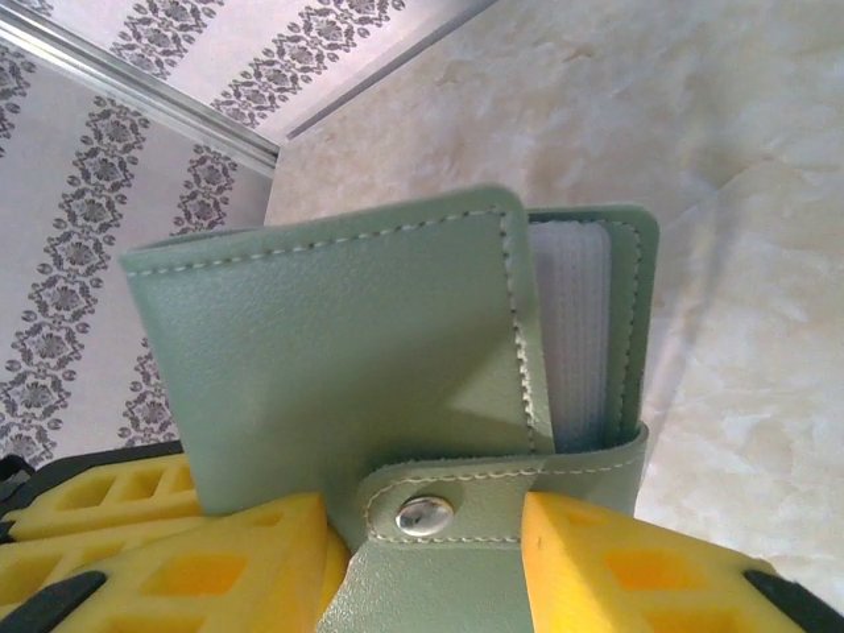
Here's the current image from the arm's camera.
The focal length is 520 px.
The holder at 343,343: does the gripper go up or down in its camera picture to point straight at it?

Up

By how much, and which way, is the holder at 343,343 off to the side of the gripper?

1.2 centimeters left

